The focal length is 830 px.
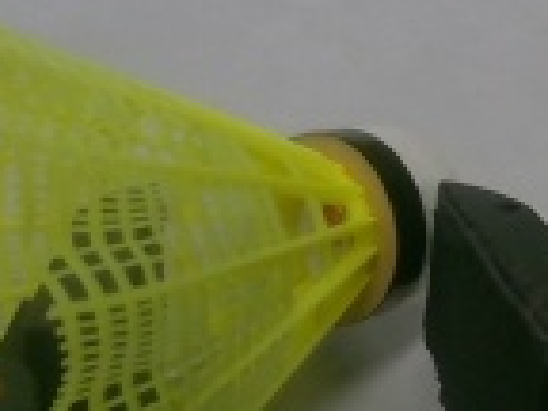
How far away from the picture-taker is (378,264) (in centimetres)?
9.2

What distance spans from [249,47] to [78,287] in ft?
0.295

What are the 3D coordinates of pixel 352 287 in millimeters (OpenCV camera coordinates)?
(8, 9, 91)

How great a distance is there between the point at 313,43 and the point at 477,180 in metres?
0.041

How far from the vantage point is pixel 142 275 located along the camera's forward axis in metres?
0.078

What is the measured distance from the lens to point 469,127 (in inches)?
6.15

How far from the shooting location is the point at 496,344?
7.8 centimetres

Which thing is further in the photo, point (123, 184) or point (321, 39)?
point (321, 39)

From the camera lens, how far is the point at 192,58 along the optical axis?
0.152m

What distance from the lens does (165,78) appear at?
14.8 centimetres

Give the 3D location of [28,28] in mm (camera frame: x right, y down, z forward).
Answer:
(-45, -32, 148)

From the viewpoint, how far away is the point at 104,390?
7.5cm

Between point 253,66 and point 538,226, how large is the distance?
0.078 meters

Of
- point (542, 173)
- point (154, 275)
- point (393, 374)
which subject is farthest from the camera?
point (542, 173)

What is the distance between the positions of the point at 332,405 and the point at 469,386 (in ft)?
0.117

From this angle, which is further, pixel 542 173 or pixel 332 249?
pixel 542 173

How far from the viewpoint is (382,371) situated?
0.405 feet

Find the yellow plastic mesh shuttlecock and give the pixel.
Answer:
[58, 241]
